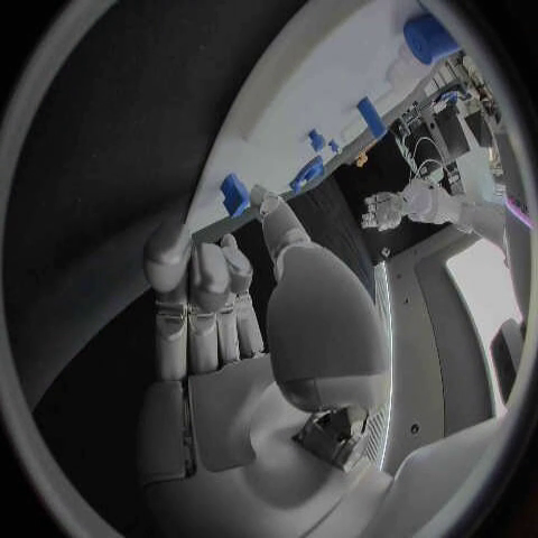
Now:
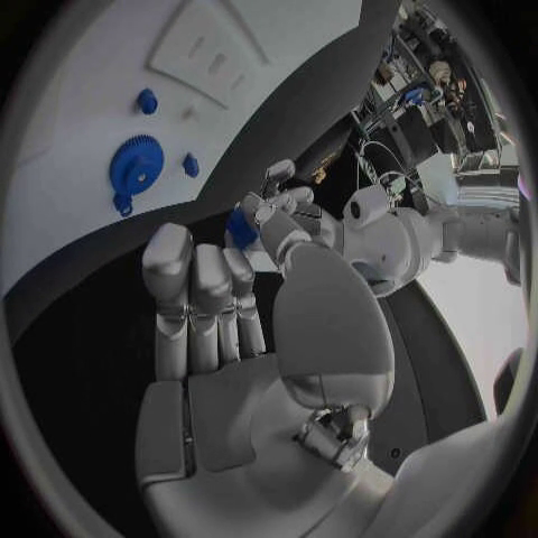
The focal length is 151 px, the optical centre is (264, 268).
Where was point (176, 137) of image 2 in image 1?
[324, 156]
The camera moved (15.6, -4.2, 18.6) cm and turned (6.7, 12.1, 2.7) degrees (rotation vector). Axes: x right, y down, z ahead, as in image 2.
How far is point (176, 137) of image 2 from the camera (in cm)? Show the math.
Match in image 1: (324, 156)
Lens distortion: too large to triangulate
Estimated depth ≈ 13.0 cm
